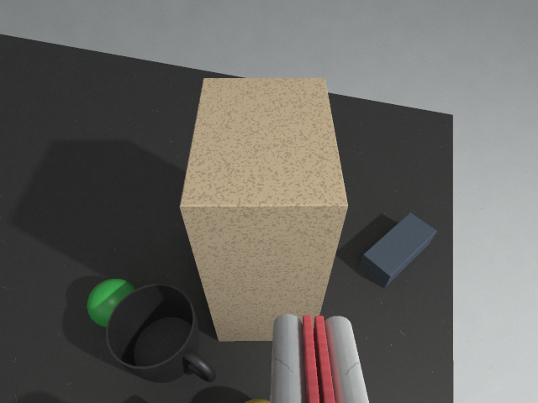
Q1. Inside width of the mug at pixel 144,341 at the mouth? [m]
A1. 0.081 metres

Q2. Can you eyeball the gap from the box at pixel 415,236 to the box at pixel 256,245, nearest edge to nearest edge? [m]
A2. 0.067 metres

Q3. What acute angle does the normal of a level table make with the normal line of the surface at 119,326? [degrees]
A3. 88 degrees

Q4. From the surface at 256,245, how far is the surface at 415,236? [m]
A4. 0.287 metres

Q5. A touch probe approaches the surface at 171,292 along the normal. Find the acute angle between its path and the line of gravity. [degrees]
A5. 89 degrees

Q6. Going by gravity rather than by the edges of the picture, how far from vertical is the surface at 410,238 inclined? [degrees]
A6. 90 degrees

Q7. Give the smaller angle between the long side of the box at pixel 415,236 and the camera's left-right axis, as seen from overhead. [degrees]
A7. 42 degrees

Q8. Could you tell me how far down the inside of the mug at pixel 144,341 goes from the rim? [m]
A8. 0.070 metres

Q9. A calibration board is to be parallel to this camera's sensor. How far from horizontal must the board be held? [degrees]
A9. 40 degrees

